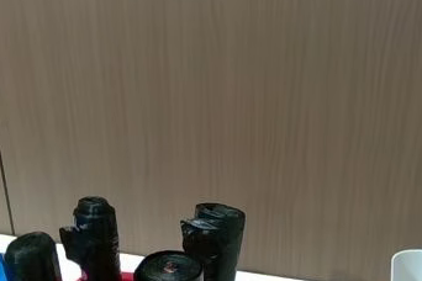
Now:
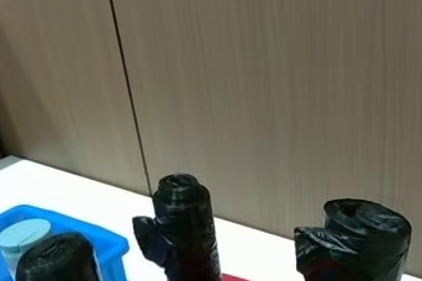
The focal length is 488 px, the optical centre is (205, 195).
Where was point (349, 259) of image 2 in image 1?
[215, 233]
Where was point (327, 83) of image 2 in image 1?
[171, 138]
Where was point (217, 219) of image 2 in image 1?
hidden
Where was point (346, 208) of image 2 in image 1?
[208, 207]
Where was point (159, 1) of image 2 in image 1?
[34, 72]
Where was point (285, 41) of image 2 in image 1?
[141, 108]
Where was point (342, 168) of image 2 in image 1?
[183, 197]
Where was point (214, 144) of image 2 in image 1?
[79, 186]
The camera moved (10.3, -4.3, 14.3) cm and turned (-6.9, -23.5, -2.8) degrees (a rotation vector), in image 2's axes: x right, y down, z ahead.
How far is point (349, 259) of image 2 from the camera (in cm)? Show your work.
Same point in image 1: (215, 233)
Lens distortion: small
Corrected for the turn = (215, 233) rotated by (6.9, 23.5, 2.8) degrees = (428, 180)
Parallax in x = 428 − 349 = 79 px
Pixels from centre = 428 − 205 = 223 px
Depth = (focal length × move right − pixels from centre × move ahead) / parallax = (488 × 10.3 − 223 × 14.3) / 79 = (5026.4 − 3188.9) / 79 = 1837.5 / 79 = 23.3 cm
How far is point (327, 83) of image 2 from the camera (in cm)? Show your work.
Same point in image 1: (171, 138)
Lens distortion: small
Corrected for the turn = (171, 138) rotated by (6.9, 23.5, 2.8) degrees = (384, 75)
Parallax in x = 384 − 327 = 57 px
Pixels from centre = 384 − 205 = 179 px
Depth = (focal length × move right − pixels from centre × move ahead) / parallax = (488 × 10.3 − 179 × 14.3) / 57 = (5026.4 − 2559.7) / 57 = 2466.7 / 57 = 43.3 cm
